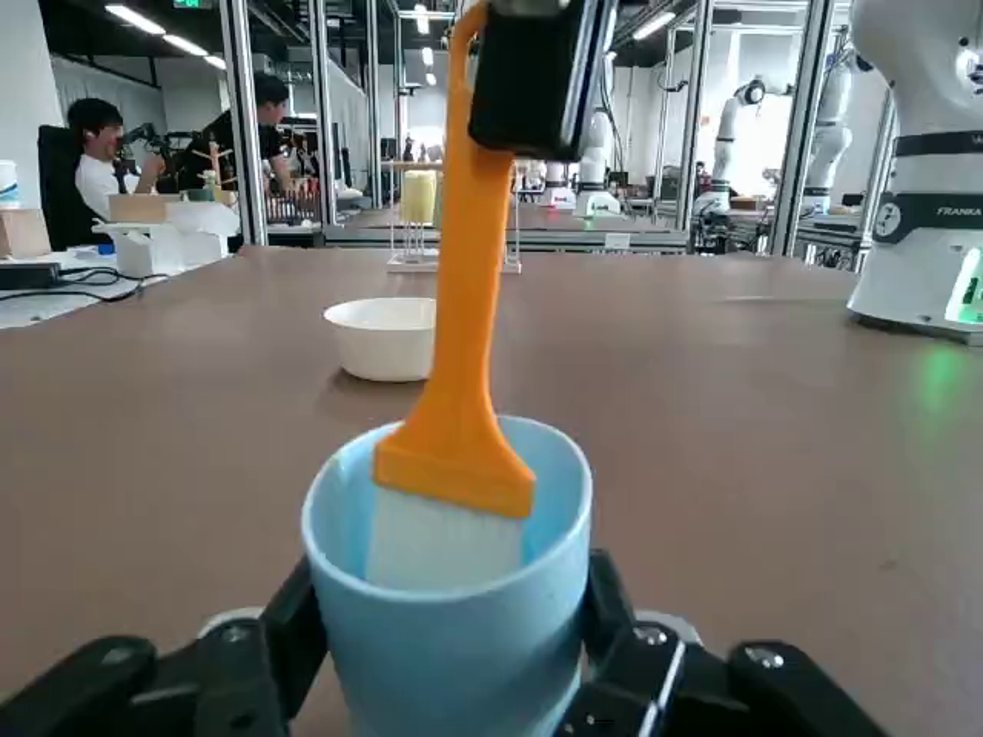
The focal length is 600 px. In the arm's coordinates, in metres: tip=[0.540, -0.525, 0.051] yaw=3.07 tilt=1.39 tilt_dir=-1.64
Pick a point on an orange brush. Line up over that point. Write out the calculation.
Orange brush: pixel (460, 355)
Spot straight below the gripper: (462, 570)
Offset right in the image: about 0.001 m
Offset up in the image: about -0.016 m (measured in the arm's xy plane; from this camera angle, the point appears above the landing spot)
Image right, in the arm's axes = (cos(yaw), sin(yaw)) = (cos(3.07), sin(3.07)) = (-0.997, 0.072)
Image up, in the arm's axes = (-sin(yaw), cos(yaw)) = (-0.072, -0.997)
Move = offset right * image right + offset up * image up = 0.001 * (-0.997, 0.072) + (-0.016) * (-0.072, -0.997) = (0.000, 0.016) m
Goal = tip + move = (0.540, -0.525) + (0.000, 0.016) = (0.540, -0.509) m
Length of the move = sqrt(0.000^2 + 0.016^2) = 0.016 m
Already lined up (within 0.02 m)? 0.016 < 0.02, so yes
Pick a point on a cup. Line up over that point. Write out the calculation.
Cup: pixel (450, 601)
Spot straight below the gripper: (462, 570)
Offset right in the image: about 0.002 m
Offset up in the image: about -0.049 m
Image right, in the arm's axes = (cos(yaw), sin(yaw)) = (cos(3.07), sin(3.07)) = (-0.997, 0.072)
Image up, in the arm's axes = (-sin(yaw), cos(yaw)) = (-0.072, -0.997)
Move = offset right * image right + offset up * image up = 0.002 * (-0.997, 0.072) + (-0.049) * (-0.072, -0.997) = (0.002, 0.049) m
Goal = tip + move = (0.540, -0.525) + (0.002, 0.049) = (0.542, -0.476) m
Length of the move = sqrt(0.002^2 + 0.049^2) = 0.049 m
Already lined up (within 0.02 m)? 0.049 >= 0.02, so no
